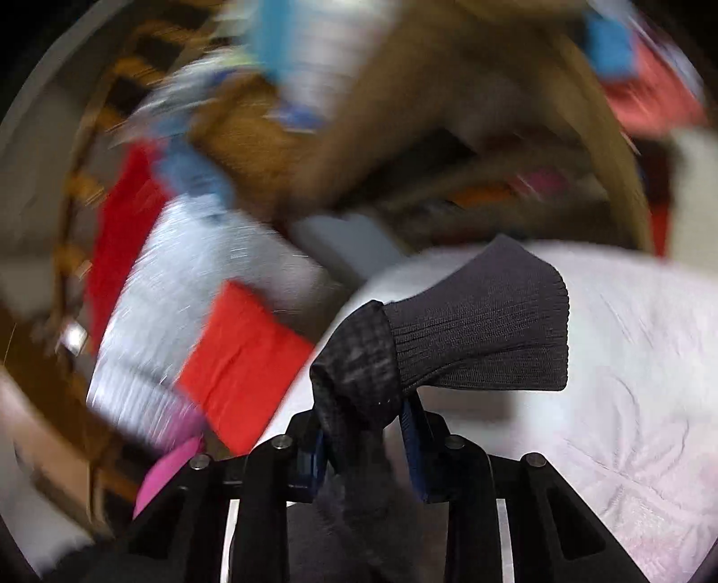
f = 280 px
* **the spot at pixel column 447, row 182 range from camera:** 499 mm
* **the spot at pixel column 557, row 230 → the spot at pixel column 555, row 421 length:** 358 mm
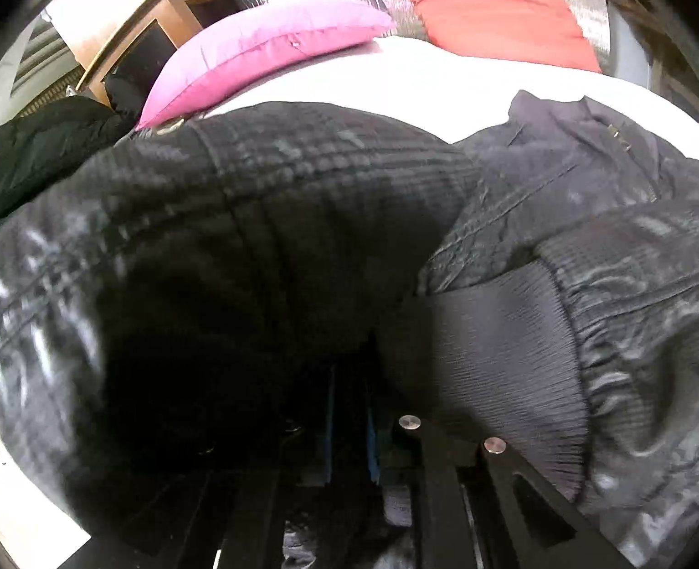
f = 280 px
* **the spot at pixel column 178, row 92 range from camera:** 283 mm
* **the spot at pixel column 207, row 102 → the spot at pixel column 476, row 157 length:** 390 mm
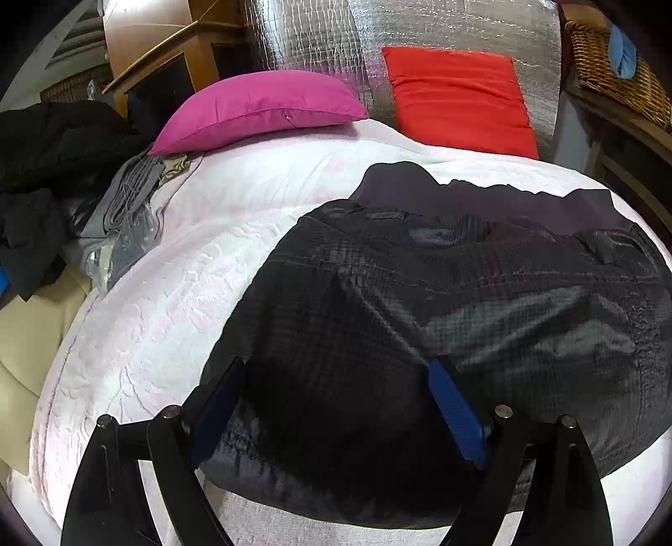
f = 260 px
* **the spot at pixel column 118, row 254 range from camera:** 330 mm
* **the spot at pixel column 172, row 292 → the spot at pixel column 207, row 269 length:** 53 mm
